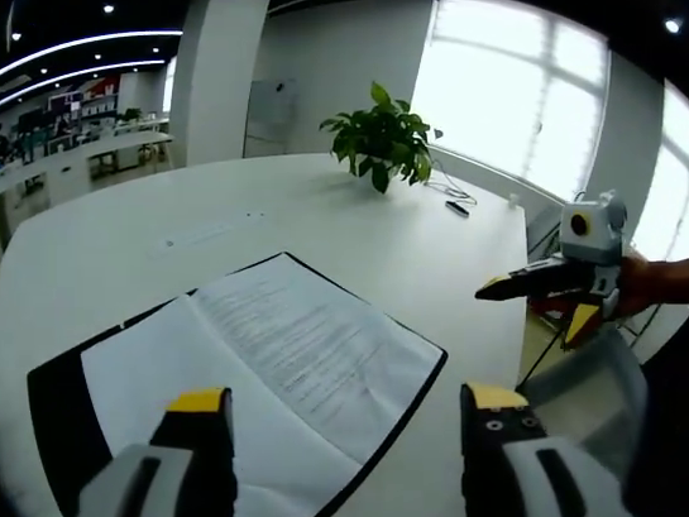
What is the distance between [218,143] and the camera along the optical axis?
8.072 feet

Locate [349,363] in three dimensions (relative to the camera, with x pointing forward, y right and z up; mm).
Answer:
(279, 6, -116)

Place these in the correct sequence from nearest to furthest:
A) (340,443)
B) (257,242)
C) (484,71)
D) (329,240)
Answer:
(340,443) < (257,242) < (329,240) < (484,71)

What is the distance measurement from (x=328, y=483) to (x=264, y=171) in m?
0.982

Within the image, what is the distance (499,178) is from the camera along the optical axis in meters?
1.959

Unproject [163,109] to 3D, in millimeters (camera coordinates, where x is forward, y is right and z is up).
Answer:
(4650, -4420, 3712)

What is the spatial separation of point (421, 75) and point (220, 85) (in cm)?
199.1

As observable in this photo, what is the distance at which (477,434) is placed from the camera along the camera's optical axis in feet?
0.212

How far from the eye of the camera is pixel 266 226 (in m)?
0.544

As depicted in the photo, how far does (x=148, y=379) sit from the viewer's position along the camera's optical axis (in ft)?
0.659

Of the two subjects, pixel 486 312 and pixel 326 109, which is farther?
pixel 326 109

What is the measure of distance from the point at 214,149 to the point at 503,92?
2.908 metres

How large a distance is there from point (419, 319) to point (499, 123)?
2.304 meters

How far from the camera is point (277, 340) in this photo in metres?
0.289

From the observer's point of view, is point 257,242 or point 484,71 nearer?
point 257,242

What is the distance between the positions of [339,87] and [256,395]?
9.733 ft

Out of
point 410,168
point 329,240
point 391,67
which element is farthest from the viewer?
point 391,67

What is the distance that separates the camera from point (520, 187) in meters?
1.880

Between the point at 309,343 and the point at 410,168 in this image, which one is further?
the point at 410,168

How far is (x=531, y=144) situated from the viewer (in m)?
1.732

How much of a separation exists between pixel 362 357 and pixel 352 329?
45 millimetres

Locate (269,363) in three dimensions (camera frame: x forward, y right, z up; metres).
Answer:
(0.260, -0.080, -0.111)

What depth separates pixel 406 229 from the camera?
0.672 metres
